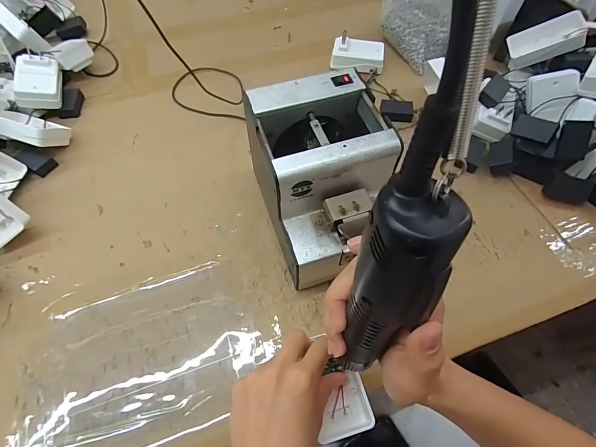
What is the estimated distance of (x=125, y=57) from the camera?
0.598 meters

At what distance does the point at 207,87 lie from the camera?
54.8 centimetres

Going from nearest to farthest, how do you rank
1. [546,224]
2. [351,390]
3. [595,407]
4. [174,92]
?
[351,390], [546,224], [174,92], [595,407]

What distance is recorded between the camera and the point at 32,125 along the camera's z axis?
48.4 cm

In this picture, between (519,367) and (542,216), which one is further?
(519,367)

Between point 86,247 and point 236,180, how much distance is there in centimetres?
20.2

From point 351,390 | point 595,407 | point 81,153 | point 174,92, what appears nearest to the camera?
point 351,390

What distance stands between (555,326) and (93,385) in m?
1.316

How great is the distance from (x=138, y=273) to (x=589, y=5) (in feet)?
2.753

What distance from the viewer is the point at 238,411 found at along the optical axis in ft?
0.876

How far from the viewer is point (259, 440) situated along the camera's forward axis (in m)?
0.250

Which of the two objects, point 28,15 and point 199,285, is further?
point 28,15

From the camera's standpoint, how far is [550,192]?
0.449 m

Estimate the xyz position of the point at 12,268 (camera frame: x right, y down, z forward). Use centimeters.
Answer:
(-34.1, 5.3, 40.0)

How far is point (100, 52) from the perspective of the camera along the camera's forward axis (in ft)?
1.959

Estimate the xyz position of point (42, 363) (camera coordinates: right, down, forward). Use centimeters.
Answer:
(-26.3, 14.5, 34.5)

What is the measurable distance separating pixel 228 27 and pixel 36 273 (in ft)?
1.772

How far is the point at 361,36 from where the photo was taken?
609mm

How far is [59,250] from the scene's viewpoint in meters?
0.409

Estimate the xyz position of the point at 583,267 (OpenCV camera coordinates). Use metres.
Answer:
(0.338, 0.052, 0.396)

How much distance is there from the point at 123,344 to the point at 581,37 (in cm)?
70.9

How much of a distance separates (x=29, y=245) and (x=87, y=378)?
19.2 centimetres
